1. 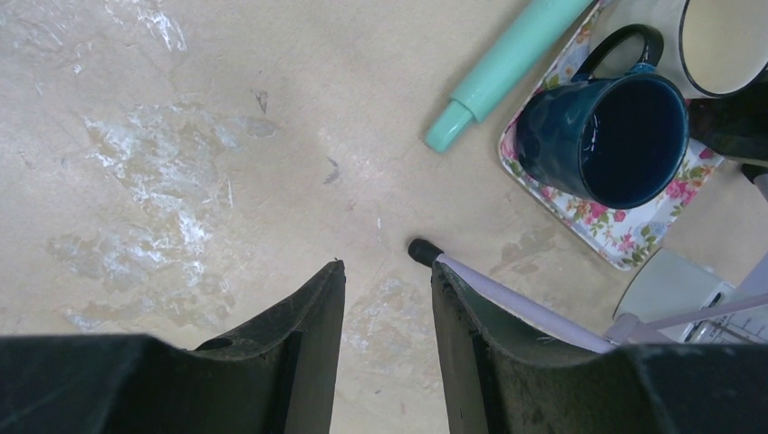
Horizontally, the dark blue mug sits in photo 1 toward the right.
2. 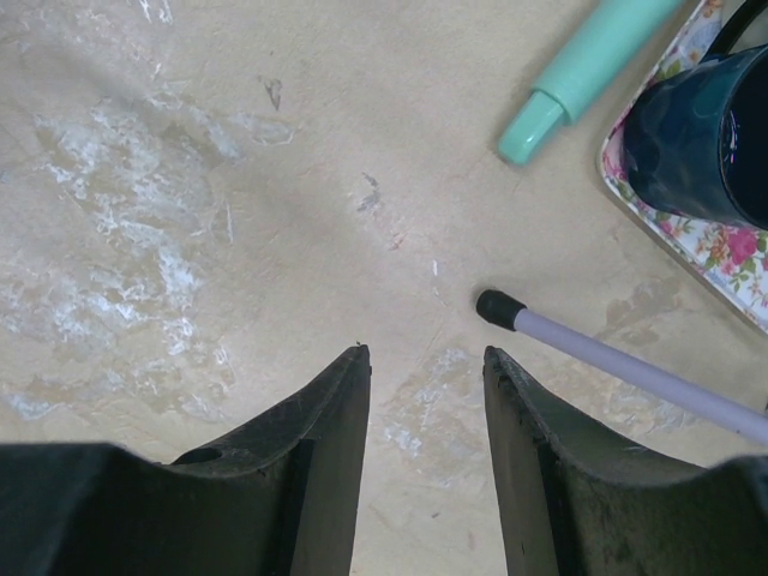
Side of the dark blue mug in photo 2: right.
